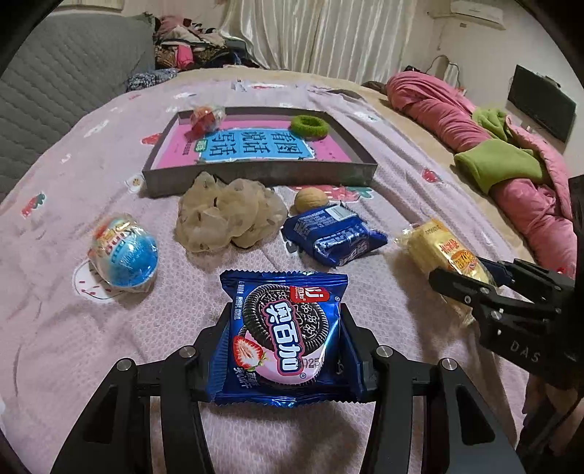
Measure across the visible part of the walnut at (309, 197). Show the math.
Physical size ≈ 3.4 cm
Edges: (294, 203), (325, 193)
Apparent size = sqrt((325 - 294)^2 + (203 - 193)^2) = 33 px
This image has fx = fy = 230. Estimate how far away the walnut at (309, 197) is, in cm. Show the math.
Distance from the camera = focal length * physical size / apparent size = 230 * 3.4 / 33 = 23.7 cm
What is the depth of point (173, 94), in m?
0.50
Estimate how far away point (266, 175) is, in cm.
25.7
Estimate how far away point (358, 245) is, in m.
0.18
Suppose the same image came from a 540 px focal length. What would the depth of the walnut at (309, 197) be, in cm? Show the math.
Distance from the camera = focal length * physical size / apparent size = 540 * 3.4 / 33 = 55.6 cm
